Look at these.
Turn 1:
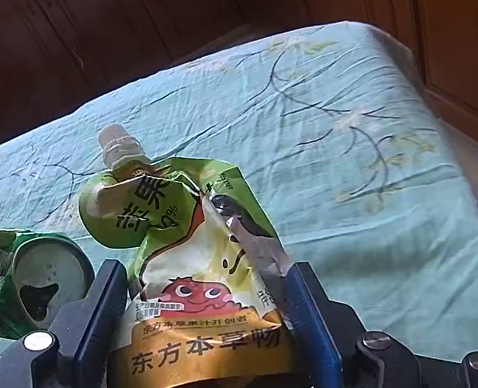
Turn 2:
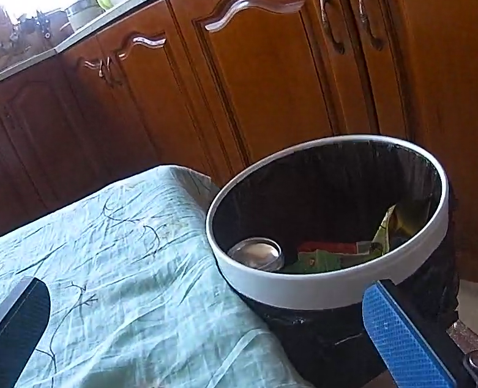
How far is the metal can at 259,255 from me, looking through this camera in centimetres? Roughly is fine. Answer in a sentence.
The depth of the metal can at 259,255 is 30 cm.
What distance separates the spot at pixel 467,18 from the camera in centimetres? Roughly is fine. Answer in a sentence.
The distance from the camera to the spot at pixel 467,18 is 41 cm.
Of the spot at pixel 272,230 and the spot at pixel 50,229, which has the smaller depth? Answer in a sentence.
Between the spot at pixel 272,230 and the spot at pixel 50,229, the one closer to the camera is the spot at pixel 272,230.
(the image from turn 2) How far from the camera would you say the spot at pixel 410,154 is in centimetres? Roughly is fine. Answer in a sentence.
The range from the camera to the spot at pixel 410,154 is 31 cm.
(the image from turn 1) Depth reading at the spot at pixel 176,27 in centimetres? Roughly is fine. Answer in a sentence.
From where the picture was taken, the spot at pixel 176,27 is about 137 cm away.
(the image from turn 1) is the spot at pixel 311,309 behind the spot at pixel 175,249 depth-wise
no
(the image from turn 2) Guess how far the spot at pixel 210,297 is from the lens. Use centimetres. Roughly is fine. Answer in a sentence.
The spot at pixel 210,297 sits 26 cm from the camera.
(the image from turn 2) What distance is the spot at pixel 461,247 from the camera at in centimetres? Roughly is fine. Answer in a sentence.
The photo places the spot at pixel 461,247 at a depth of 63 cm.
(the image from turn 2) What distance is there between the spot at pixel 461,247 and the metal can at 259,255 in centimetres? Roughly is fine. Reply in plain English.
Straight-line distance, the spot at pixel 461,247 to the metal can at 259,255: 53 cm.
